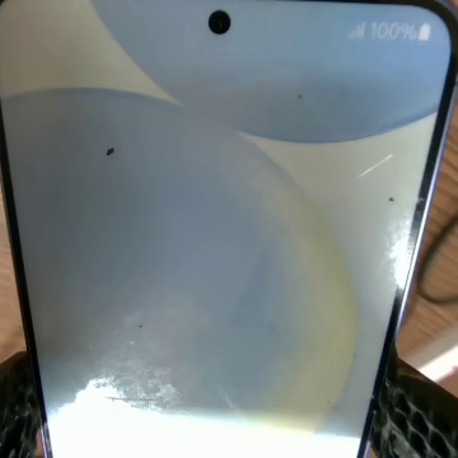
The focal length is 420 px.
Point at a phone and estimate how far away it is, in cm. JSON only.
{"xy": [220, 127], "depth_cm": 6.7}
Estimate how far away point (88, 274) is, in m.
0.076
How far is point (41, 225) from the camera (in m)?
0.074
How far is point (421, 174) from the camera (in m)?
0.068
